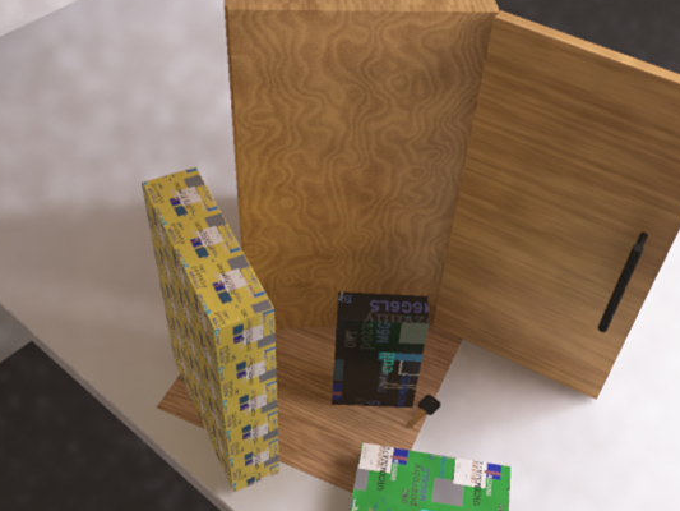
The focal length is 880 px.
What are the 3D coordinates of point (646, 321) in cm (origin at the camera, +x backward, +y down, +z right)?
(-115.9, 8.8, 41.0)

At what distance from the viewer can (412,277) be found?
1.072m

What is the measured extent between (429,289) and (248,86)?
37.9cm

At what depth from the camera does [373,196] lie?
3.148 feet

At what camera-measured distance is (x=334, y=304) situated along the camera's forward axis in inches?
43.34

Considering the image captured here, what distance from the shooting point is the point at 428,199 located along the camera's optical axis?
970 millimetres

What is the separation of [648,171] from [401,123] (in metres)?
0.245

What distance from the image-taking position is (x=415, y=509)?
94.7 centimetres

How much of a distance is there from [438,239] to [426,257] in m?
0.033

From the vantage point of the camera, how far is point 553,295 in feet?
3.241

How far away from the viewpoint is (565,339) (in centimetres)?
102.6

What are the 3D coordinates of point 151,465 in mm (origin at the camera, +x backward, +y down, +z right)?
(-1790, 420, -376)

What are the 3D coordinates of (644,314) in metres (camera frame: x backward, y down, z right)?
(-1.166, 0.080, 0.411)

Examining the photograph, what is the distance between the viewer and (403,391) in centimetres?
103.2

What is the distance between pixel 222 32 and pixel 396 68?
77.5 cm

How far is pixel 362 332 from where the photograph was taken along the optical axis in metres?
0.946

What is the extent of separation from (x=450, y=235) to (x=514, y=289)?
0.098m
